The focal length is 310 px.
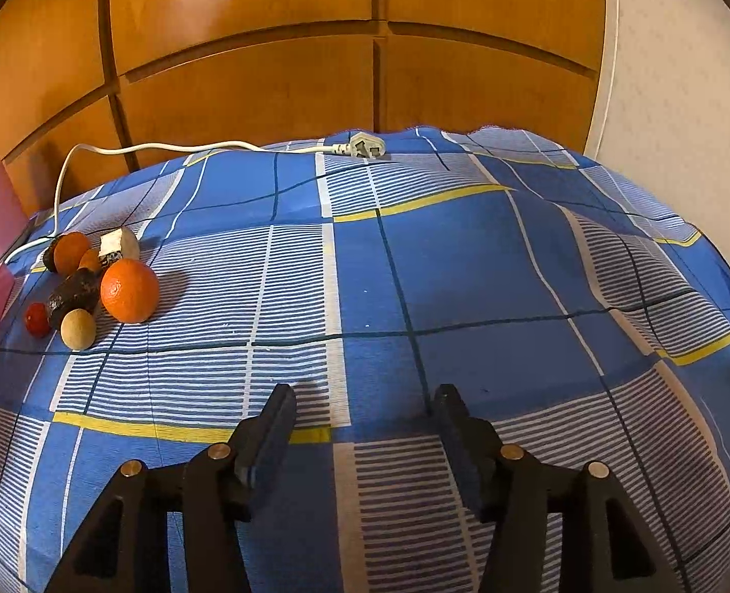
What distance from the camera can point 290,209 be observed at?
0.779ft

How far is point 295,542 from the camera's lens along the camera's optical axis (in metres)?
0.080

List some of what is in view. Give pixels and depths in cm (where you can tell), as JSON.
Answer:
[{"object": "plug", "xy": [366, 148], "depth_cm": 29.2}, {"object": "beige ball", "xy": [78, 328]}, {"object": "dark avocado", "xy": [74, 295]}, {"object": "red fruit", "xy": [37, 318]}]

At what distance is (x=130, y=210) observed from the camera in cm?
26.3

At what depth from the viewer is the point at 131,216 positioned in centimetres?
25.4

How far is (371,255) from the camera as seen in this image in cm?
19.1

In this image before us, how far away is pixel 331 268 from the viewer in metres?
0.183

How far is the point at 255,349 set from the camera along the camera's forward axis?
0.141 metres

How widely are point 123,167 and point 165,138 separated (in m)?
0.094

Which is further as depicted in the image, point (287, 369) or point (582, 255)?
point (582, 255)

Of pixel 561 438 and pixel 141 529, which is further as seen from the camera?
pixel 561 438

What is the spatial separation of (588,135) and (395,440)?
628mm

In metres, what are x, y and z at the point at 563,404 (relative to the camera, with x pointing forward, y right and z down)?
(0.116, 0.091, 0.048)

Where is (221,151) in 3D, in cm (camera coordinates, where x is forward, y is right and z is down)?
(30.9, -16.7, -17.1)

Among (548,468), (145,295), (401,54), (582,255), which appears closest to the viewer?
(548,468)

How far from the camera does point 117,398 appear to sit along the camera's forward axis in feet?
0.379

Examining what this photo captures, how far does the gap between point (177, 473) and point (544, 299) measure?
192 mm

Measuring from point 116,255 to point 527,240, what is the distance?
0.293m
